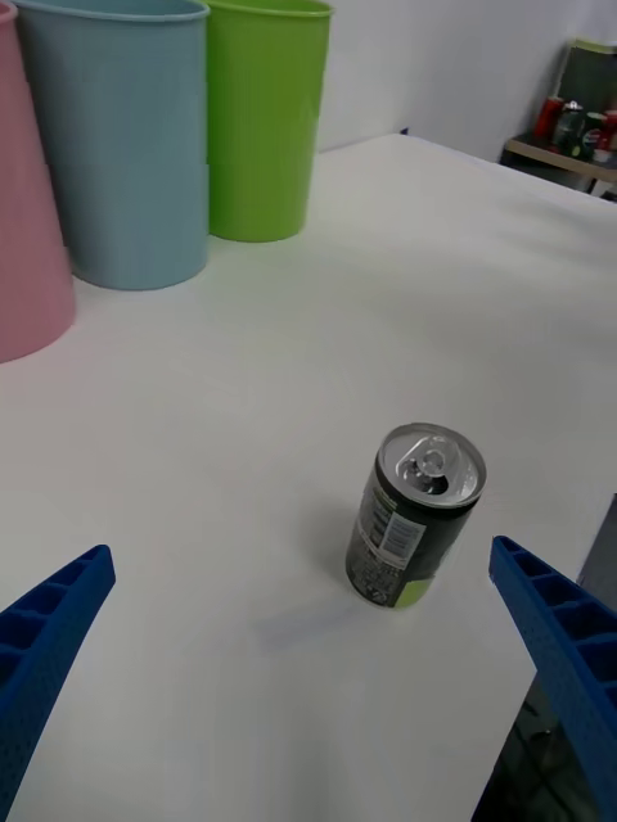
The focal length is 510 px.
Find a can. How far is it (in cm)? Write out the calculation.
Pixel: (410, 519)
Edges: (363, 492), (457, 538)
Size in pixels = √((457 − 363)² + (538 − 492)²) = 105 px
True size ≈ 5.1 cm
Distance from the camera = focal length × true size ÷ size in pixels = 510 × 5.1 ÷ 105 = 24.8 cm
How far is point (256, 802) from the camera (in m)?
0.222
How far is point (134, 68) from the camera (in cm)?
37.6
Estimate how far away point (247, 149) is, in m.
0.528
